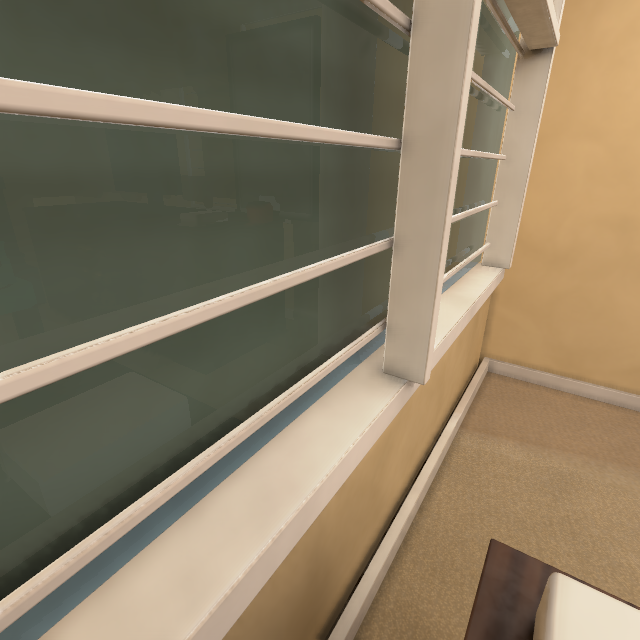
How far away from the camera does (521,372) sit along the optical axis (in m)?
2.511

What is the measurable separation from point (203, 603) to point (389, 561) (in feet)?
3.940

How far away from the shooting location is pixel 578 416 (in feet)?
7.125

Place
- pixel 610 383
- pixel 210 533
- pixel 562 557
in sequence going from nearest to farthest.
pixel 210 533 → pixel 562 557 → pixel 610 383

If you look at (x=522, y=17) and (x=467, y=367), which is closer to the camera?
(x=522, y=17)

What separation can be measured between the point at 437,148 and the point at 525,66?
3.293 feet

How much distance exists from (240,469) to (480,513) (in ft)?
4.738

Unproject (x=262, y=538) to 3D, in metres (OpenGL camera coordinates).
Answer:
(-0.058, -0.219, -0.386)

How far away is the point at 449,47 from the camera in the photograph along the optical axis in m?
0.487

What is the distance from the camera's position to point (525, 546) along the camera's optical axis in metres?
1.423

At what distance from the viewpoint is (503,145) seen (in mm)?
1306

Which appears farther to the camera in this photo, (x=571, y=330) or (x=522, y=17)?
(x=571, y=330)

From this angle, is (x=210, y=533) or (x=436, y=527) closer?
(x=210, y=533)

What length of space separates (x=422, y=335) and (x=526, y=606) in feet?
1.273

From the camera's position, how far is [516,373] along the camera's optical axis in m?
2.531

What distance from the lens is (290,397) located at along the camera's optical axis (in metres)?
0.458

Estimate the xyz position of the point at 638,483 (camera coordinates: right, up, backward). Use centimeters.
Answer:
(141.8, -72.8, -171.5)

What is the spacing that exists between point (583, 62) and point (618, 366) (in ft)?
5.366

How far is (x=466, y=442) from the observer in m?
1.955

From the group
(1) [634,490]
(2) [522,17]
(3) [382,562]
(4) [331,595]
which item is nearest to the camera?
(2) [522,17]

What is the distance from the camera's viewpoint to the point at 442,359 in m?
1.670

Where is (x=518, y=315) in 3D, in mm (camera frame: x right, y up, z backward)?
(1258, 29, -2442)

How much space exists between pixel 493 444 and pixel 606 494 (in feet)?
1.554
